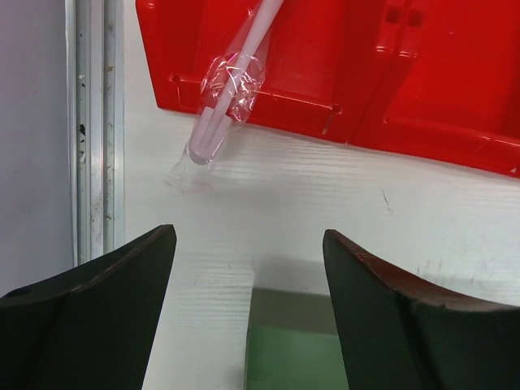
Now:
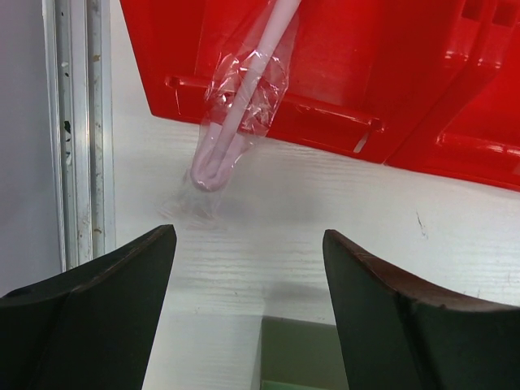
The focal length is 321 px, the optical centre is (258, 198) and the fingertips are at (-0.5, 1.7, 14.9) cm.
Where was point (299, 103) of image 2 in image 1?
[275, 94]
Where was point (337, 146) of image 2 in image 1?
[308, 129]
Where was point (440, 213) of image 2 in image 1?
[402, 190]
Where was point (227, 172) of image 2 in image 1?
[217, 145]
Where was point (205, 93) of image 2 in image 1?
[200, 87]
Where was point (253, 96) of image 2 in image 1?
[237, 87]
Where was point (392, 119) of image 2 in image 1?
[347, 103]
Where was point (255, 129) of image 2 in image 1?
[240, 112]
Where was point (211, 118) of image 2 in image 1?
[205, 103]
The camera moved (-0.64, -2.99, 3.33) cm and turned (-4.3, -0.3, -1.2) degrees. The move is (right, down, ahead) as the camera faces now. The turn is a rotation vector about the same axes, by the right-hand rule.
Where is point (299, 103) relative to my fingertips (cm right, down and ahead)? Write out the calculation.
Match in image 1: (275, 94)
Lens distortion: small
With the camera's turn undone = (275, 94) rotated by (4.3, 0.3, 1.2) degrees = (280, 67)
Disparity in y = 67 − 103 = -36 px
Pixels from centre = 67 − 198 = -131 px
Depth = (focal length × move down − pixels from centre × move ahead) / disparity = (321 × (-2.99) − (-131) × 3.33) / (-36) = (-959.79 − (-436.23)) / (-36) = -523.56 / (-36) = 14.5 cm
Right of the camera = (x − centre x) × depth / focal length = (299 − 258) × 14.5 / 321 = 1.9 cm
Down from the camera = (y − centre y) × depth / focal length = (103 − 198) × 14.5 / 321 = -4.3 cm
Offset = (right, down, depth) − fingertips = (1.9, -4.3, 14.5) − (-0.5, 1.7, 14.9) = (2.4, -6.0, -0.4) cm
Between the fingers? no
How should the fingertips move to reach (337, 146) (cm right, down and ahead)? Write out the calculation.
Match in image 1: (308, 129)
Lens distortion: small
With the camera's turn undone = (308, 129) rotated by (4.3, 0.3, 1.2) degrees = (312, 104)
Disparity in y = 104 − 146 = -42 px
Pixels from centre = 104 − 198 = -94 px
Depth = (focal length × move down − pixels from centre × move ahead) / disparity = (321 × (-2.99) − (-94) × 3.33) / (-42) = (-959.79 − (-313.02)) / (-42) = -646.77 / (-42) = 15.4 cm
Right of the camera = (x − centre x) × depth / focal length = (337 − 258) × 15.4 / 321 = 3.8 cm
Down from the camera = (y − centre y) × depth / focal length = (146 − 198) × 15.4 / 321 = -2.5 cm
Offset = (right, down, depth) − fingertips = (3.8, -2.5, 15.4) − (-0.5, 1.7, 14.9) = (4.3, -4.2, 0.5) cm
Between the fingers? no
